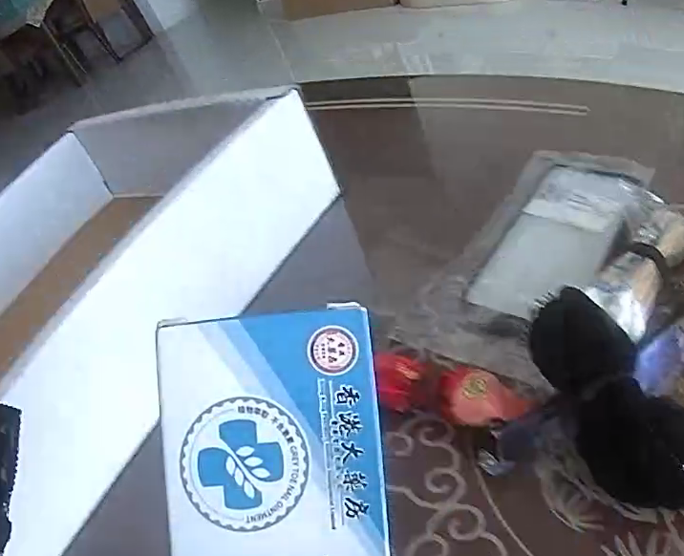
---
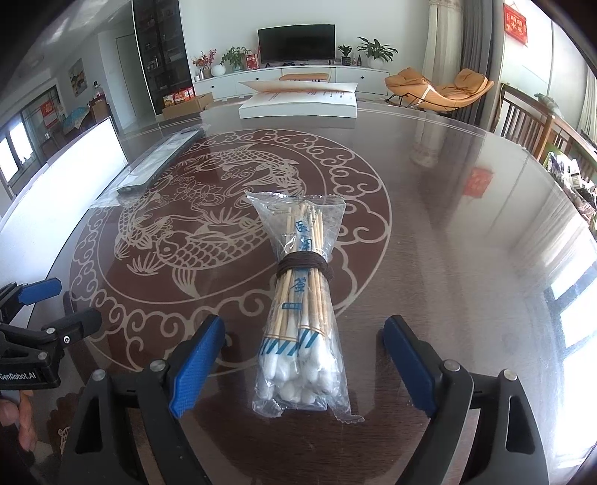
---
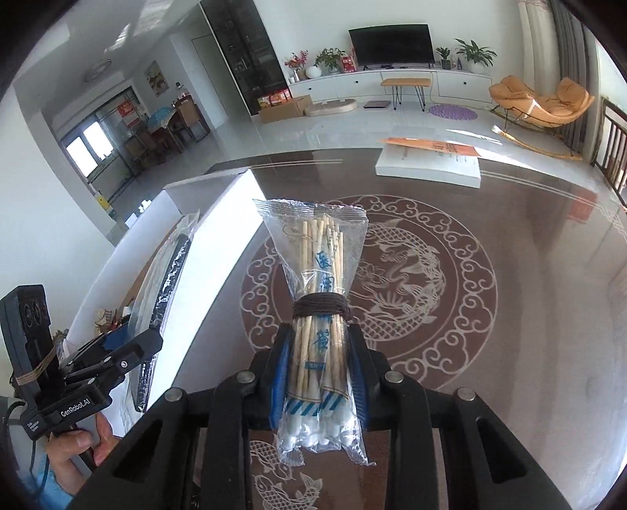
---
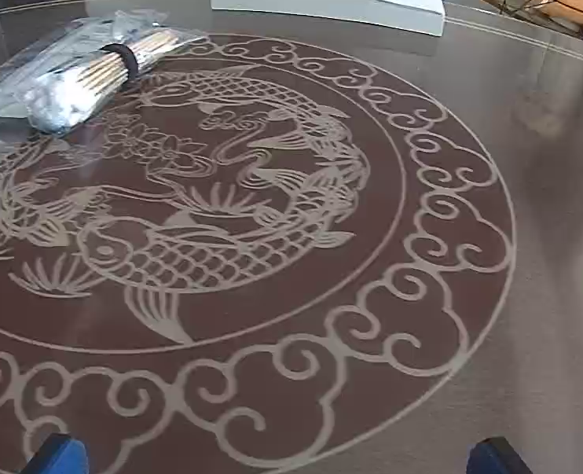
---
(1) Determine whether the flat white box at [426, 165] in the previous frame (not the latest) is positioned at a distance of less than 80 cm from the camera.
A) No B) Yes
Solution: B)
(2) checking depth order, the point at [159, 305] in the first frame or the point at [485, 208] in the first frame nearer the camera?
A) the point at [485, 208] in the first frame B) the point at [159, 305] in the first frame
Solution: B)
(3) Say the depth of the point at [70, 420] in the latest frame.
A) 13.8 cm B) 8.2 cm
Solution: A)
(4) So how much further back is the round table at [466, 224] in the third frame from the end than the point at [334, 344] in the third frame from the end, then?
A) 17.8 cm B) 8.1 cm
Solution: B)
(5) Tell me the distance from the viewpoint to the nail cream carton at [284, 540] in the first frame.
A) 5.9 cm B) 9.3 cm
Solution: B)
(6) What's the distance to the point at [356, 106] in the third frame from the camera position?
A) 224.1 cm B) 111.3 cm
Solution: A)
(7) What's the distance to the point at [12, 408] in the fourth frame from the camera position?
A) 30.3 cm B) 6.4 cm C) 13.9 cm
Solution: C)
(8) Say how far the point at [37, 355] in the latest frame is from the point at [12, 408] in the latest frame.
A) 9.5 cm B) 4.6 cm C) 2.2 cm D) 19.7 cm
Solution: C)
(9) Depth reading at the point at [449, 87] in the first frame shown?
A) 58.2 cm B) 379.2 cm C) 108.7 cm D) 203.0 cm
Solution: A)
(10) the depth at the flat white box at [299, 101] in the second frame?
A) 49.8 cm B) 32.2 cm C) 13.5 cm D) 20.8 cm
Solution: B)
